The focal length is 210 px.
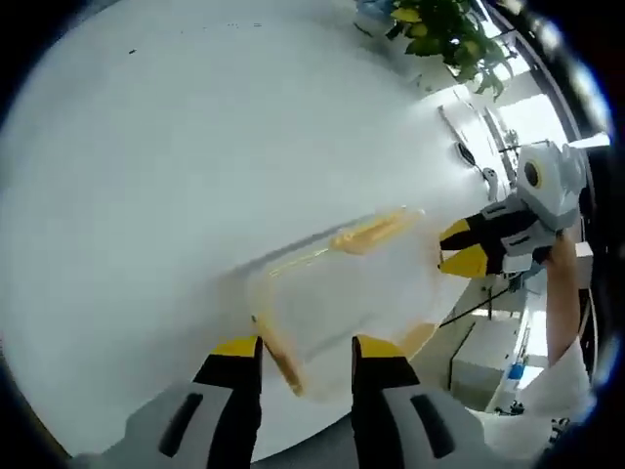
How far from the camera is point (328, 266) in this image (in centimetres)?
20.1

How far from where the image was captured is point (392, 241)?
240 millimetres

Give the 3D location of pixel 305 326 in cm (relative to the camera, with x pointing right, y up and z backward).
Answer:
(-0.5, -8.1, -18.4)

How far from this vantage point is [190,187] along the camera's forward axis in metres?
0.154

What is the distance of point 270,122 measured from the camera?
0.190 m

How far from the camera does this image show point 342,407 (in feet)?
0.626

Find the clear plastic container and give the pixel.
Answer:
(353, 289)

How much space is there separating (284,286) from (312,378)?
0.105 m

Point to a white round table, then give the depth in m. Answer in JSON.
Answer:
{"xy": [195, 146], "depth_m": 0.157}

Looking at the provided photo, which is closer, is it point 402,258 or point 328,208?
point 328,208

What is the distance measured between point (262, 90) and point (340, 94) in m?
0.114

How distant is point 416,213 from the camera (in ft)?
0.879

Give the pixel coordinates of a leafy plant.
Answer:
[439,29]

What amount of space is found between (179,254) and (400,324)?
0.263 metres

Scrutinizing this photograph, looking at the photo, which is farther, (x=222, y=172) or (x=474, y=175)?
(x=474, y=175)

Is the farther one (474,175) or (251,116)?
(474,175)

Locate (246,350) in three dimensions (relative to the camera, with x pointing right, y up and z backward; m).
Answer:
(-0.031, -0.054, -0.089)

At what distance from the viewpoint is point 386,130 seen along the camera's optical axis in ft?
0.869

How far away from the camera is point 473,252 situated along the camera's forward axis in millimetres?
130

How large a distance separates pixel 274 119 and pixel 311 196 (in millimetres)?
95
